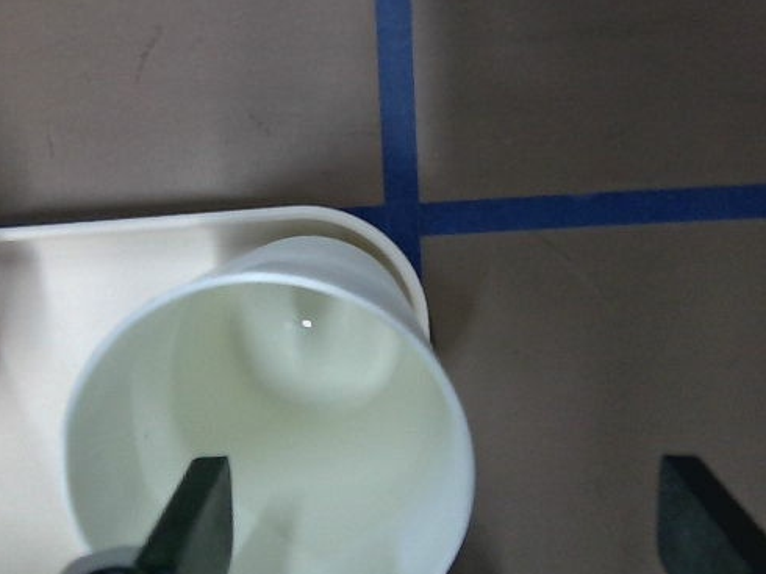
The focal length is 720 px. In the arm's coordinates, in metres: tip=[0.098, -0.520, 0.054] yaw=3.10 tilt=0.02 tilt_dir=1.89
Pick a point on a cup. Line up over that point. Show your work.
Cup: pixel (289, 365)
Going straight down, the gripper lands at: (452, 472)
Gap right in the image ≈ -0.044 m
Gap up in the image ≈ 0.004 m
Image right, in the arm's axes = (cos(yaw), sin(yaw)) = (cos(3.10), sin(3.10)) = (-0.999, 0.042)
Image up, in the arm's axes = (-sin(yaw), cos(yaw)) = (-0.042, -0.999)
Move = gap right × image right + gap up × image up = -0.044 × (-0.999, 0.042) + 0.004 × (-0.042, -0.999) = (0.044, -0.006) m
New position = tip + move = (0.098, -0.520) + (0.044, -0.006) = (0.142, -0.526) m
Length of the move = √(0.044² + (-0.006)²) = 0.044 m
Already lined up (within 0.02 m)? 0.044 ≥ 0.02, so no
